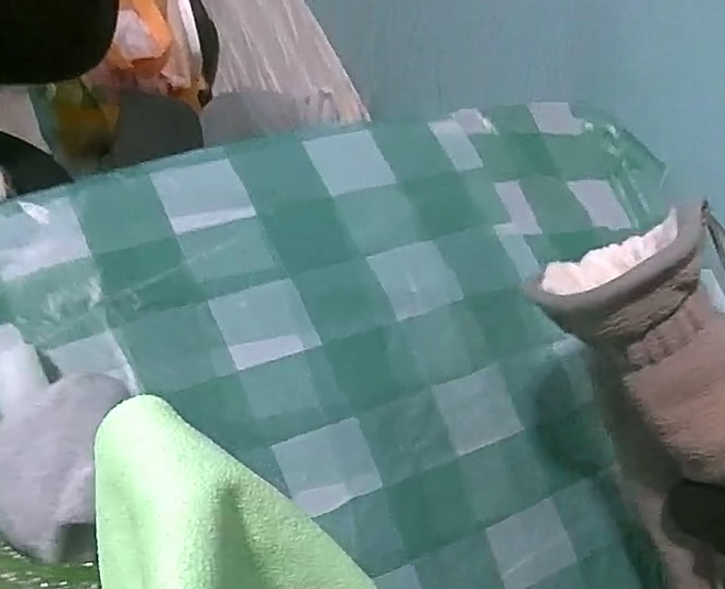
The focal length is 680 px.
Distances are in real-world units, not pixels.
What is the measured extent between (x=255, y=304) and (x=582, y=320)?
128 mm

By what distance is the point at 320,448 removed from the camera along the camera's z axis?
0.245m

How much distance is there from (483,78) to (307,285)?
354mm

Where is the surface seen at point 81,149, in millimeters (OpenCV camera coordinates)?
(-329, -191, 772)

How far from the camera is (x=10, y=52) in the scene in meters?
0.429

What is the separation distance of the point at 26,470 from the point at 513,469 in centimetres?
18.9

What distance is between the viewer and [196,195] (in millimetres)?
273

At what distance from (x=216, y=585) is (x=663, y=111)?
1.328 feet

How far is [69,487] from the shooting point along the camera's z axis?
0.553 ft

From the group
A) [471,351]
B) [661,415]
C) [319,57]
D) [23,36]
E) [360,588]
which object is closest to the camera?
[360,588]

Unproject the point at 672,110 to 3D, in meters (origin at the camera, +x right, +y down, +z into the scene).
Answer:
(0.200, -0.123, 0.387)

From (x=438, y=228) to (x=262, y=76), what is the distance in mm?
703

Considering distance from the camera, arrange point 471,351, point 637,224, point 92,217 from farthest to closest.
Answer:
point 637,224 → point 471,351 → point 92,217

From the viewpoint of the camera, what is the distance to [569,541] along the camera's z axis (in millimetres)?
266

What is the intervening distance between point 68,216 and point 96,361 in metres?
0.063

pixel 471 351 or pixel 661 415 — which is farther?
pixel 471 351

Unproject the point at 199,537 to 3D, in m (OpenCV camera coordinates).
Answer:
(-0.026, 0.039, 0.102)

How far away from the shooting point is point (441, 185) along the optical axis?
0.319m

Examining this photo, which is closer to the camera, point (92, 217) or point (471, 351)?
point (92, 217)

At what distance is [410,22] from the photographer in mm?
610

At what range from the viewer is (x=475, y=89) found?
1.839ft

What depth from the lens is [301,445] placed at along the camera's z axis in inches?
9.56

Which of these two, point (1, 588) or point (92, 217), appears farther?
point (92, 217)
